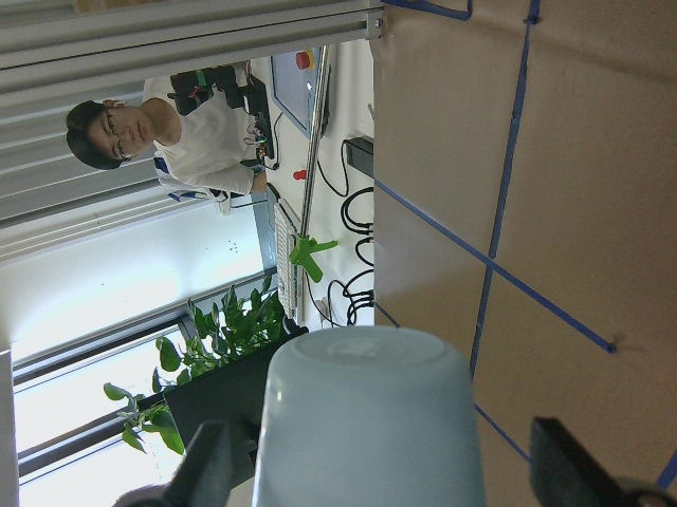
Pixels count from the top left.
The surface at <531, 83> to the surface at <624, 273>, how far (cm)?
18.0 centimetres

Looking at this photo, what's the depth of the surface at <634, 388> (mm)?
440 millimetres

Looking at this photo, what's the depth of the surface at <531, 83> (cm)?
42.8 centimetres

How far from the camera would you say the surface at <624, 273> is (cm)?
41.0 centimetres

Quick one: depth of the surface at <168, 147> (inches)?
61.0 inches

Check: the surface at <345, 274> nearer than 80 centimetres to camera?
nope

